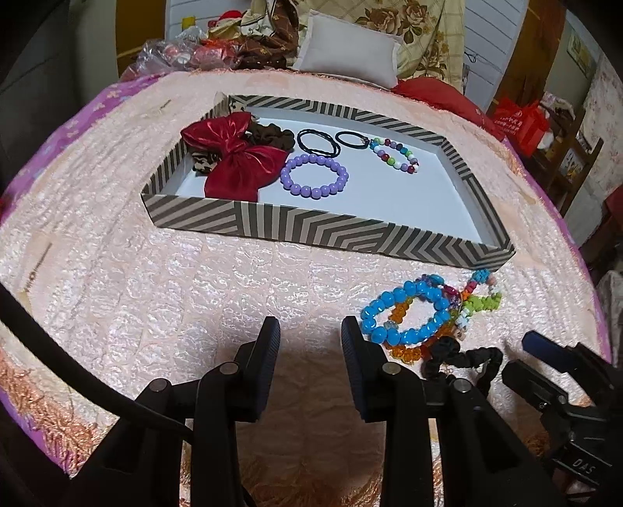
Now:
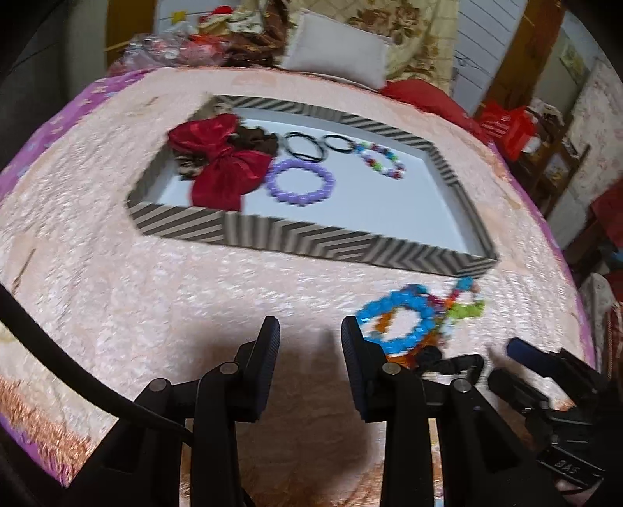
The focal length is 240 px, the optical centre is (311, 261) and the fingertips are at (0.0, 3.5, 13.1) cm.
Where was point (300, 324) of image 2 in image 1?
[312, 313]
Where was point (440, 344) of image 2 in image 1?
[456, 336]
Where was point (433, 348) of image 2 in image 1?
[449, 339]
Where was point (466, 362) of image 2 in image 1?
[481, 355]
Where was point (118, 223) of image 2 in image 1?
[134, 217]
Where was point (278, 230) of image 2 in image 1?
[292, 219]
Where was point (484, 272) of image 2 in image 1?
[500, 264]
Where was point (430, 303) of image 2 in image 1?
[445, 294]
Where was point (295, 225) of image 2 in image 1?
[308, 213]
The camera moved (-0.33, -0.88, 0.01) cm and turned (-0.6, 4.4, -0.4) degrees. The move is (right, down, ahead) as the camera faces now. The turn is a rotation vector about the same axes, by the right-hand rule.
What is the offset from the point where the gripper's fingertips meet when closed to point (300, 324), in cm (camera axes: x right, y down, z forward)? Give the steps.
Match in image 1: (312, 313)
Lens distortion: small
With the camera's turn undone = (312, 313) rotated by (0.6, -4.4, 0.4) degrees = (293, 310)
Disparity in y = 310 - 324 = -14 px
Pixels from centre = 310 - 261 = 49 px
Depth = (focal length · move down - pixels from centre · move ahead) / disparity = (240 · (-0.88) - 49 · 0.01) / (-14) = (-211.2 - 0.49) / (-14) = -211.69 / (-14) = 15.1 cm
Right of the camera = (x - centre x) · depth / focal length = (300 - 311) · 15.1 / 240 = -0.7 cm
Down from the camera = (y - centre y) · depth / focal length = (324 - 261) · 15.1 / 240 = 4.0 cm
Offset = (right, down, depth) - fingertips = (-0.7, 4.0, 15.1) - (0.0, 3.5, 13.1) = (-0.7, 0.5, 2.0) cm
Between the fingers? no
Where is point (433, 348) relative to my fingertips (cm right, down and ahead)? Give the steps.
Match in image 1: (449, 339)
Lens distortion: large, but it mostly cancels out here
With the camera's turn undone = (449, 339) rotated by (0.6, -4.4, 0.4) degrees = (425, 334)
Disparity in y = 334 - 348 = -14 px
Pixels from centre = 334 - 261 = 73 px
Depth = (focal length · move down - pixels from centre · move ahead) / disparity = (240 · (-0.88) - 73 · 0.01) / (-14) = (-211.2 - 0.73) / (-14) = -211.93 / (-14) = 15.1 cm
Right of the camera ≈ 8.9 cm
Down from the camera ≈ 6.3 cm
Offset = (right, down, depth) - fingertips = (8.9, 6.3, 15.1) - (0.0, 3.5, 13.1) = (8.9, 2.8, 2.0) cm
Between the fingers? no
